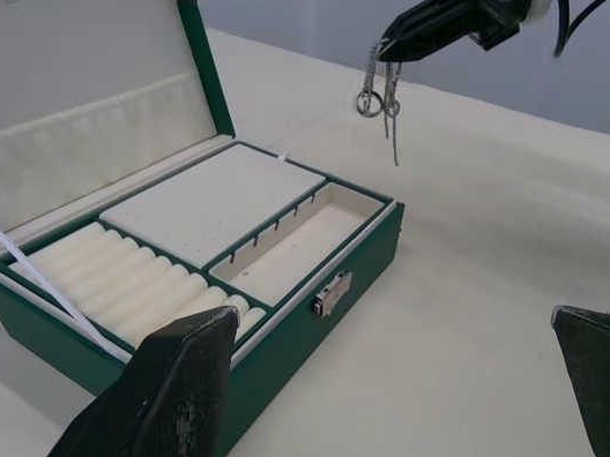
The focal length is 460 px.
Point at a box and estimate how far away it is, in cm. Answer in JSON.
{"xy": [111, 141], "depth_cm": 31.7}
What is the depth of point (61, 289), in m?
0.248
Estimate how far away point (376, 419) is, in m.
0.266
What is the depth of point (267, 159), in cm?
37.3
